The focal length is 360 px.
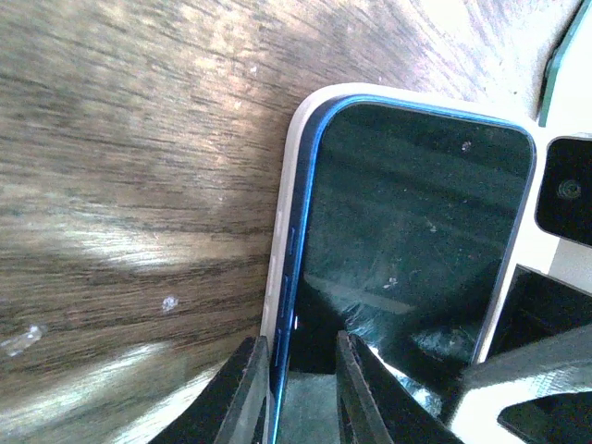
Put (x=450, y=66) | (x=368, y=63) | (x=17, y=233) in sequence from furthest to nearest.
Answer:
1. (x=450, y=66)
2. (x=368, y=63)
3. (x=17, y=233)

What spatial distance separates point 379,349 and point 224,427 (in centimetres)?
7.0

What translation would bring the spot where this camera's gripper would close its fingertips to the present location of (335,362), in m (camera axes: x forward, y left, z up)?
(0.007, -0.009, -0.004)

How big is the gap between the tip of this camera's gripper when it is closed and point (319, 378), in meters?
0.01

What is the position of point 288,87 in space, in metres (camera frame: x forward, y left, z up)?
(0.086, 0.003, 0.033)

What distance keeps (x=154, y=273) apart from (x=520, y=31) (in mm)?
260

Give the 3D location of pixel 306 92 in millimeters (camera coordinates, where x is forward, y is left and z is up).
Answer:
(91, -2, 34)

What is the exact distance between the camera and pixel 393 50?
117mm

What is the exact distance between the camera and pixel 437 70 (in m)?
0.15

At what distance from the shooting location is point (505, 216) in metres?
0.12

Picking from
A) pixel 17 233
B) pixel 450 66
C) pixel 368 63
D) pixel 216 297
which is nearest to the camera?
pixel 17 233

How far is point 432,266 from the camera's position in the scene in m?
0.11

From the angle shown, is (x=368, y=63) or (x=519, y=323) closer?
(x=368, y=63)

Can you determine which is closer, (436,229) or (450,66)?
(436,229)

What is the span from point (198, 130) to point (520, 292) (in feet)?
0.48

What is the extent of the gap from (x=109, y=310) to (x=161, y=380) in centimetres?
2.5

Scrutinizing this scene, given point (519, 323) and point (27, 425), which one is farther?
point (519, 323)

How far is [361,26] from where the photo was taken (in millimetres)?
101

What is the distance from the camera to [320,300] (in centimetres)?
9.6

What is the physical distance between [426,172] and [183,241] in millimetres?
68

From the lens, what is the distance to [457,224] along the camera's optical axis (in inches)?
4.42

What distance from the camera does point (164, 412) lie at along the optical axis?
0.281ft

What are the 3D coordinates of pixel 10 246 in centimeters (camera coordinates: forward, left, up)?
(5.3, 4.2, -0.3)

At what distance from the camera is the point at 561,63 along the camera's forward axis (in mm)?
309

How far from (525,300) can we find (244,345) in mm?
129

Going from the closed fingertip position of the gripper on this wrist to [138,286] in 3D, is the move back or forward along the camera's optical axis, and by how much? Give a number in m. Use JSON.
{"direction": "back", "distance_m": 0.024}

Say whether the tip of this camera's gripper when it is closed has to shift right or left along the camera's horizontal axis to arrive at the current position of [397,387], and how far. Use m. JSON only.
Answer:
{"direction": "right", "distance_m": 0.017}
